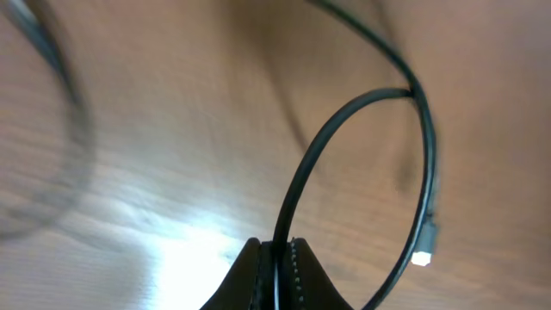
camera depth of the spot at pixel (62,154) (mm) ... 165
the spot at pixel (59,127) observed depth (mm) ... 162
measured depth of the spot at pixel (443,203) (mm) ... 234
